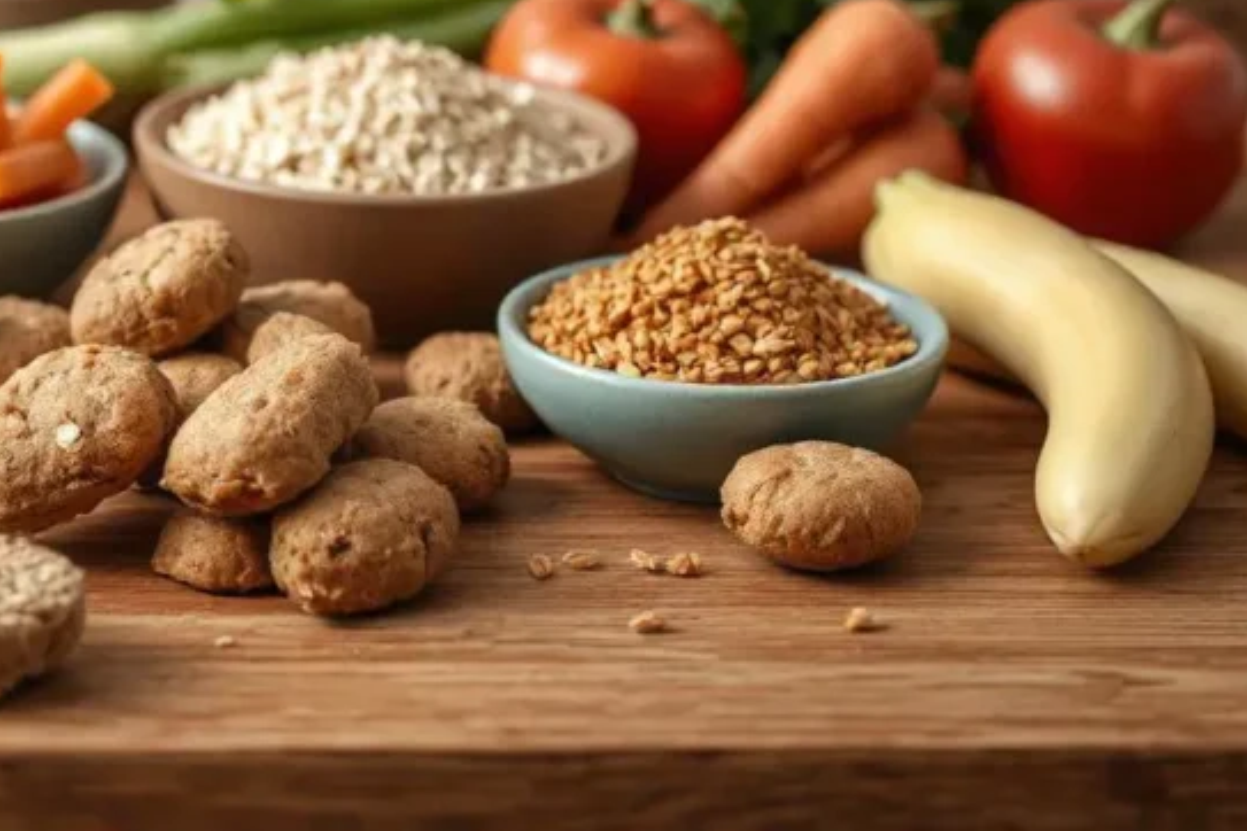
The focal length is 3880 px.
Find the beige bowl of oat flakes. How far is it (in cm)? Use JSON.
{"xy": [393, 129], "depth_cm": 110.2}
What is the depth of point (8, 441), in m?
0.95
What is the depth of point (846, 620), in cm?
92.8
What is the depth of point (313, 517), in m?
0.93
